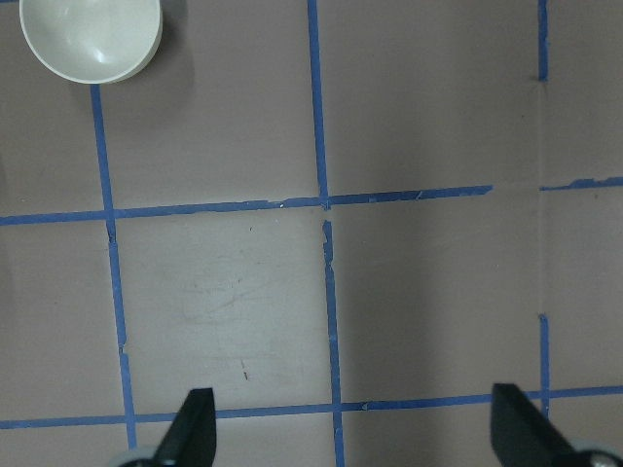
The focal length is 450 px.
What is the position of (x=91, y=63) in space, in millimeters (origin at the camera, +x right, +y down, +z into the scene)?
(-231, -178, 466)

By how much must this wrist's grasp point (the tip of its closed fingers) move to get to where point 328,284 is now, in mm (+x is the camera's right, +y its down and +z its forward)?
(4, -2, 346)

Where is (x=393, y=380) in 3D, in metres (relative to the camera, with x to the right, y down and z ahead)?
(0.091, 0.167, 0.518)

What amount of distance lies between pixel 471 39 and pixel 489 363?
14.06 inches

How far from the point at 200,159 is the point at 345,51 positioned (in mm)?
193

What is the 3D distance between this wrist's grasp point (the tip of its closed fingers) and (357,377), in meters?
0.38

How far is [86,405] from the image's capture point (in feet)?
1.71

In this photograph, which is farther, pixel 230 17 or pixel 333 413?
pixel 333 413

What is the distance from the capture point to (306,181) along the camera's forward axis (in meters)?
0.49

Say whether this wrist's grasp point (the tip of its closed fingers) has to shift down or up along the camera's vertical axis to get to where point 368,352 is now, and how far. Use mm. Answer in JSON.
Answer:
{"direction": "down", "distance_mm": 76}

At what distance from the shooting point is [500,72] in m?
0.48

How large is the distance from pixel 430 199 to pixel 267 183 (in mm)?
180

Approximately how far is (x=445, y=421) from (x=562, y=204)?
0.913 ft

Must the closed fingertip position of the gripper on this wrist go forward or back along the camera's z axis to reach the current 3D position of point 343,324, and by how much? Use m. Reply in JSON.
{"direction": "forward", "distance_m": 0.351}

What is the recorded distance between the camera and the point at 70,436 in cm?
52.6

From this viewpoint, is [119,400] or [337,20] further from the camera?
[119,400]

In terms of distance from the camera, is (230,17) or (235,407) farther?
(235,407)

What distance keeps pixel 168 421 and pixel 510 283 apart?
0.42m

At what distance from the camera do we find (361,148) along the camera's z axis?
1.605 ft

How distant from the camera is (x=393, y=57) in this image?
479 millimetres

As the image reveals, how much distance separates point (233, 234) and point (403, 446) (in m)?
0.32

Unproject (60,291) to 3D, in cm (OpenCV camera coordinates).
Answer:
(-28.5, 6.3, 50.7)

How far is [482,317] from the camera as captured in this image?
0.51 metres

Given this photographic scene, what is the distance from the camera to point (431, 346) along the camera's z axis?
0.51 m

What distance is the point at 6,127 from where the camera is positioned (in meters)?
0.49
